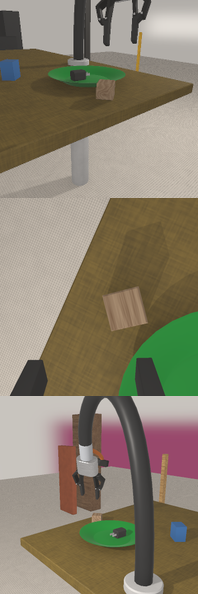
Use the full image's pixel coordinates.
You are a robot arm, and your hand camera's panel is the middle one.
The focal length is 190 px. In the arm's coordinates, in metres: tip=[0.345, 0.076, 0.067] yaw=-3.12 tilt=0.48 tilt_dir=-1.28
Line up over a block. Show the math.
Block: at (125, 309)
Where the gripper would land: (111, 329)
Error right in the picture ≈ 0.018 m
Error up in the picture ≈ 0.027 m
Picture right, in the arm's axes = (cos(yaw), sin(yaw)) = (cos(-3.12), sin(-3.12)) = (-1.000, -0.022)
Picture up, in the arm's axes = (-sin(yaw), cos(yaw)) = (0.022, -1.000)
Move = error right × picture right + error up × picture up = 0.018 × (-1.000, -0.022) + 0.027 × (0.022, -1.000) = (-0.017, -0.027) m
Target = tip + move = (0.345, 0.076) + (-0.017, -0.027) = (0.328, 0.049) m
Distance to move = √((-0.017)² + (-0.027)²) = 0.032 m
Lined up before moving (within 0.02 m)? 0.032 ≥ 0.02, so no
